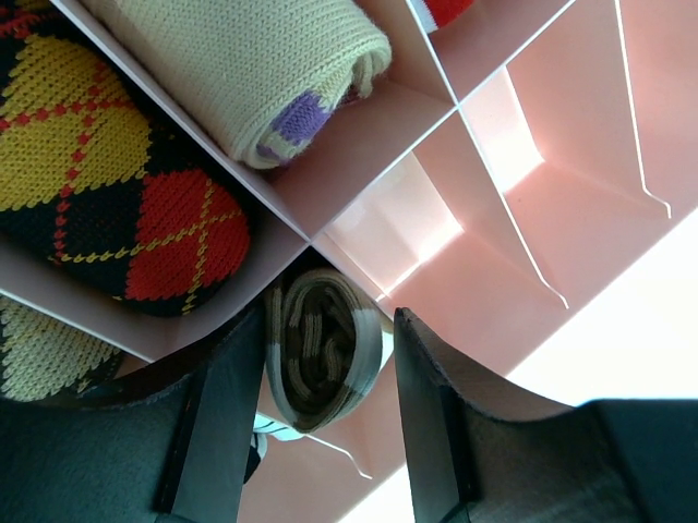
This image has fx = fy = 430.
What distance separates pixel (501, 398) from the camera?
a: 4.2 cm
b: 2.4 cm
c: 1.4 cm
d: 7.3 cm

d

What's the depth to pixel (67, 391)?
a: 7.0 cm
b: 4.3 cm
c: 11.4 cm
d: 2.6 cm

c

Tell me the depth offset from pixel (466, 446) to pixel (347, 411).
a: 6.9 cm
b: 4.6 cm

a

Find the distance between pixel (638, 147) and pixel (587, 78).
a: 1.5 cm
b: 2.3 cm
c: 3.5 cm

c

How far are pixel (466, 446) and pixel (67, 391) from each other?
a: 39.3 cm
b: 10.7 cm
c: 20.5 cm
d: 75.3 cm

b

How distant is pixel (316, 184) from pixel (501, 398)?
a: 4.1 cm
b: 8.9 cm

b

